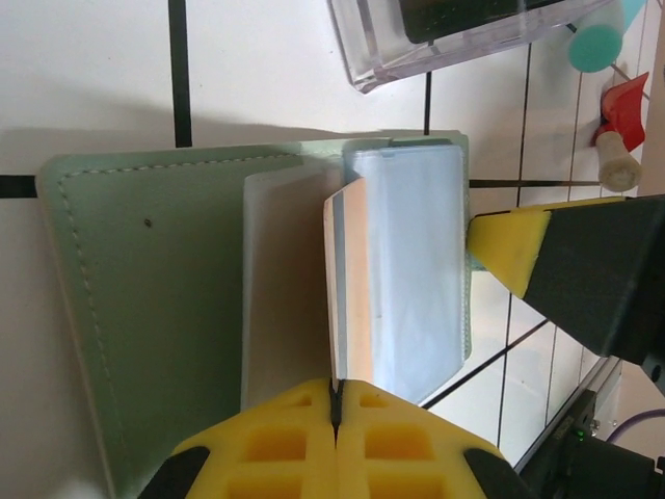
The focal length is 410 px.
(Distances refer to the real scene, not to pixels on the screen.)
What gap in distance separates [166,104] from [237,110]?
18mm

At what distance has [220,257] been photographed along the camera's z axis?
9.9 centimetres

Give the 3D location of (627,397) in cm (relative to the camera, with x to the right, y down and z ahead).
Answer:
(43.5, 21.4, 59.7)

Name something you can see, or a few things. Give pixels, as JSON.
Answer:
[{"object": "clear plastic tray", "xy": [457, 47]}, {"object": "yellow-tan credit card", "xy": [348, 281]}]

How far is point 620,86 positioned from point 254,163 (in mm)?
385

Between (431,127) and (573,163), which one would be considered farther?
(573,163)

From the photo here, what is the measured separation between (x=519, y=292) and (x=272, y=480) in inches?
5.13

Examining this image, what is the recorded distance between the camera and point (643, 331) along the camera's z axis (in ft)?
0.477

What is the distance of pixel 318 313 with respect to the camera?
11.5cm

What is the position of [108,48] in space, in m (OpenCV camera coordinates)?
(-0.043, -0.039, 0.079)

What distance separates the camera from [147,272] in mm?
86

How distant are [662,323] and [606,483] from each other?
25.7 cm

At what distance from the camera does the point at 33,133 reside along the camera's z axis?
72 millimetres

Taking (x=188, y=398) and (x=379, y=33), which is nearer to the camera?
(x=188, y=398)

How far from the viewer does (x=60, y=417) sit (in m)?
0.081

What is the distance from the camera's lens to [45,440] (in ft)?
0.259

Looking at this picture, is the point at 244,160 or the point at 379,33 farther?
the point at 379,33

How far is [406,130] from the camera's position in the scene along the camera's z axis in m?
0.151
